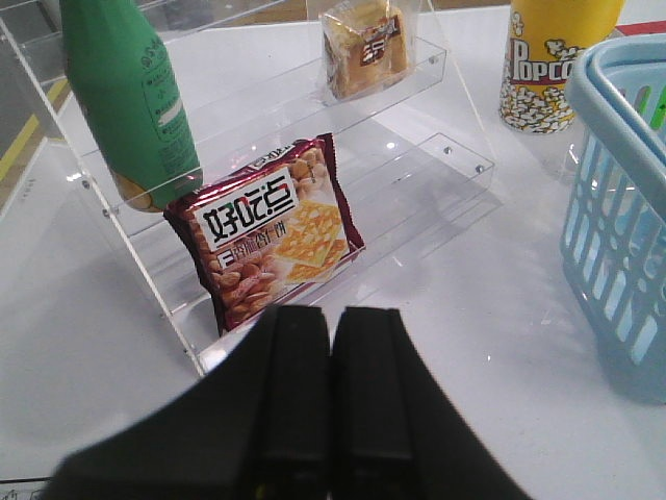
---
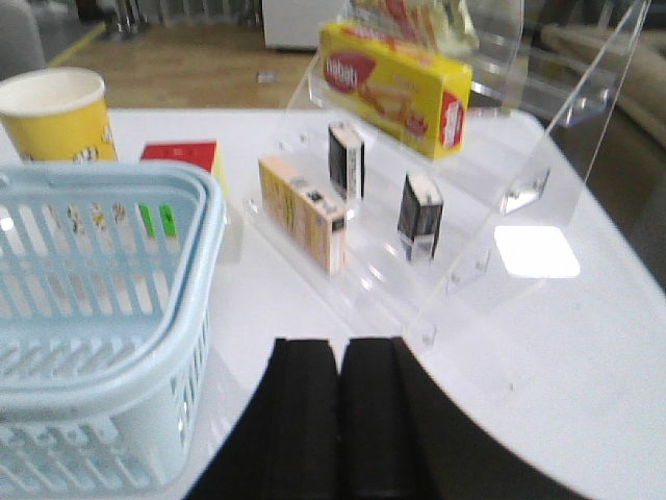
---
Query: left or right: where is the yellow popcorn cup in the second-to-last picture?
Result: right
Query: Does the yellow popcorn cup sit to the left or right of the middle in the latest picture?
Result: left
